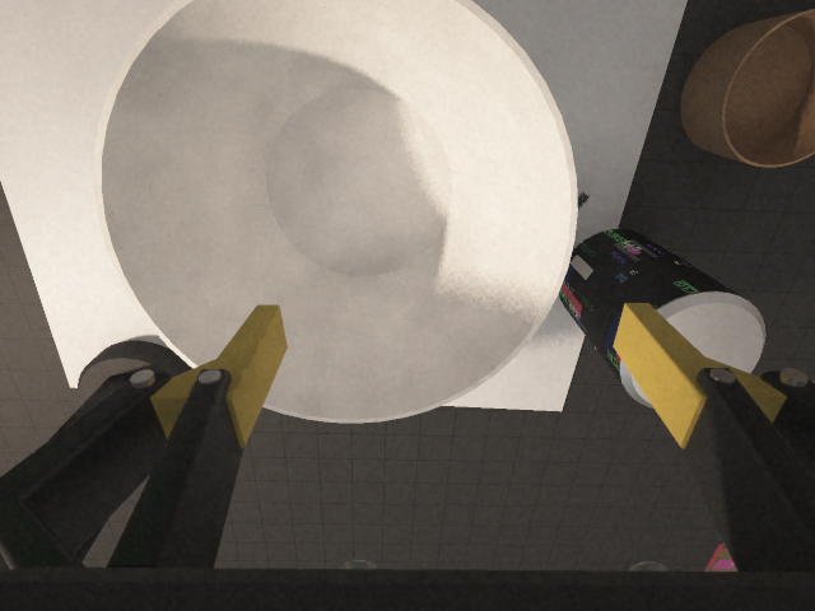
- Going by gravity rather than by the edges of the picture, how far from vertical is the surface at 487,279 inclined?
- 22 degrees
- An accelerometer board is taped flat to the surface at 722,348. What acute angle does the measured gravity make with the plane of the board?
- 90 degrees
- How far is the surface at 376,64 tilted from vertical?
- 23 degrees
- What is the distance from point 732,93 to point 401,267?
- 0.230 m
